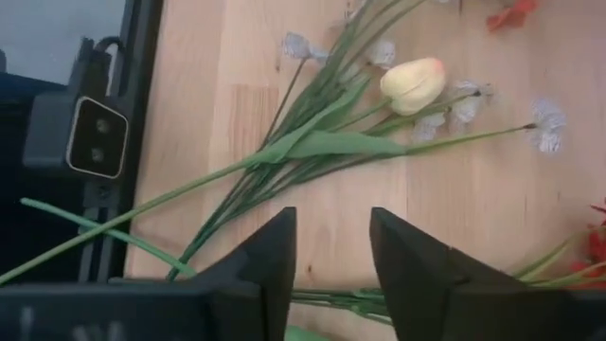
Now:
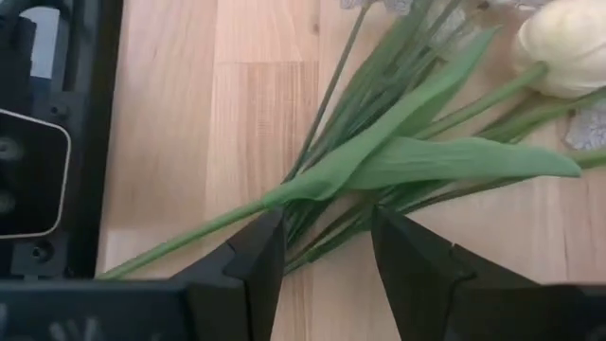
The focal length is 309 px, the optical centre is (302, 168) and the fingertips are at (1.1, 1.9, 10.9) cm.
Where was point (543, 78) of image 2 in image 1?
[389, 104]
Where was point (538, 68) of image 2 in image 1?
[387, 99]
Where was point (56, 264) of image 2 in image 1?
[112, 201]
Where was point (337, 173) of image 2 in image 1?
[283, 148]
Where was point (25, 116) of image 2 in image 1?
[108, 107]
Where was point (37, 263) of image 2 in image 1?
[99, 199]
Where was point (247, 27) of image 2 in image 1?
[237, 65]
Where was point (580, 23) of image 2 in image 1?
[402, 78]
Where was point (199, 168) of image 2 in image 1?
[204, 145]
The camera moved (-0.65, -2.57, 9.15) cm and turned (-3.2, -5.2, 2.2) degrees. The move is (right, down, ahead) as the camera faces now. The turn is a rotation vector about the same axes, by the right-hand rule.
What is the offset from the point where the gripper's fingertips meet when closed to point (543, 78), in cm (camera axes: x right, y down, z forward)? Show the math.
Same point in image 1: (389, 104)
Lens distortion: small
With the camera's turn undone = (389, 104) rotated by (3.2, 5.2, -2.2) degrees = (419, 79)
Parallax in x = 419 - 543 = -124 px
Pixels from centre = 419 - 302 = 117 px
Depth = (focal length * move right - pixels from centre * move ahead) / parallax = (309 * (-0.65) - 117 * 9.15) / (-124) = (-200.85 - 1070.55) / (-124) = -1271.4 / (-124) = 10.3 cm
Right of the camera = (x - centre x) * depth / focal length = (543 - 302) * 10.3 / 309 = 8.0 cm
Down from the camera = (y - centre y) * depth / focal length = (78 - 168) * 10.3 / 309 = -3.0 cm
Offset = (right, down, depth) - fingertips = (8.0, -3.0, 10.3) - (1.1, 1.9, 10.9) = (6.9, -4.9, -0.6) cm
Between the fingers? no
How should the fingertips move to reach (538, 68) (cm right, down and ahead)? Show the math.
Same point in image 1: (387, 99)
Lens distortion: small
With the camera's turn undone = (387, 99) rotated by (3.2, 5.2, -2.2) degrees = (416, 74)
Parallax in x = 416 - 538 = -122 px
Pixels from centre = 416 - 302 = 114 px
Depth = (focal length * move right - pixels from centre * move ahead) / parallax = (309 * (-0.65) - 114 * 9.15) / (-122) = (-200.85 - 1043.1) / (-122) = -1243.95 / (-122) = 10.2 cm
Right of the camera = (x - centre x) * depth / focal length = (538 - 302) * 10.2 / 309 = 7.8 cm
Down from the camera = (y - centre y) * depth / focal length = (68 - 168) * 10.2 / 309 = -3.3 cm
Offset = (right, down, depth) - fingertips = (7.8, -3.3, 10.2) - (1.1, 1.9, 10.9) = (6.7, -5.2, -0.7) cm
Between the fingers? no
